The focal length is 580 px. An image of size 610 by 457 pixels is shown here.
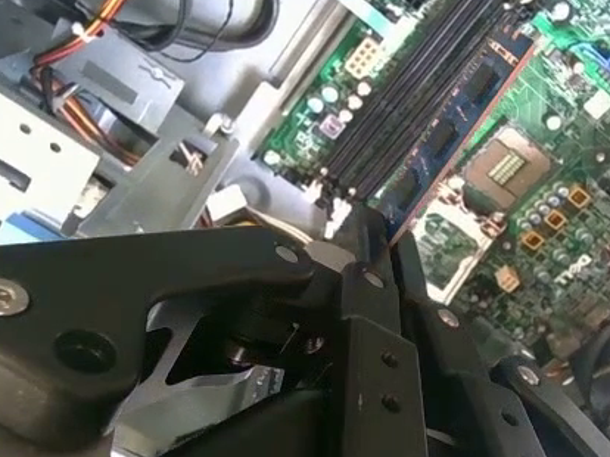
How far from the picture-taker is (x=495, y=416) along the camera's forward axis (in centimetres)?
8.5

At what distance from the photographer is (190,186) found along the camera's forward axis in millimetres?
289

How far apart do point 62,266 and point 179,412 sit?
0.231m

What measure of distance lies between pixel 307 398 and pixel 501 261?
12.01 inches

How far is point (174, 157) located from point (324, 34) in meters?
0.106

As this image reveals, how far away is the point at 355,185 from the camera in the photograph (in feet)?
1.122

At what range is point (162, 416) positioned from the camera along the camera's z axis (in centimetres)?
28.7

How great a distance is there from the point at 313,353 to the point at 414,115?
0.777 ft

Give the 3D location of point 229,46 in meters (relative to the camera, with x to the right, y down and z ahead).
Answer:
(-0.040, -0.098, 0.325)

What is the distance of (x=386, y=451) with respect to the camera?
0.070 m

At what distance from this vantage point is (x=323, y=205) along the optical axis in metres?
0.338

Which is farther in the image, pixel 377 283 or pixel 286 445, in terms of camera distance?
pixel 377 283

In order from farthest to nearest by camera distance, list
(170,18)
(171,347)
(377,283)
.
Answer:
(170,18), (377,283), (171,347)

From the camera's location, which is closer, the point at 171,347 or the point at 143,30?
the point at 171,347

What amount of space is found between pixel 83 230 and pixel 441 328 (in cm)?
15.1

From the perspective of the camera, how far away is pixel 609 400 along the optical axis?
291mm

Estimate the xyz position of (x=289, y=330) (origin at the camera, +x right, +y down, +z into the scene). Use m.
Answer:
(-0.003, 0.020, 0.111)

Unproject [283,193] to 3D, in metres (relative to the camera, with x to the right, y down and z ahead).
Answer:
(-0.013, -0.021, 0.368)

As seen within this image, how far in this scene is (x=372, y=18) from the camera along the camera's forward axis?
0.939ft

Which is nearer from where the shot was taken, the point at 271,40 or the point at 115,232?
the point at 115,232

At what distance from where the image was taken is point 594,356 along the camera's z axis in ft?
1.042

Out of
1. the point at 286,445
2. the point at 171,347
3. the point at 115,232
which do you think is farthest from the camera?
the point at 115,232
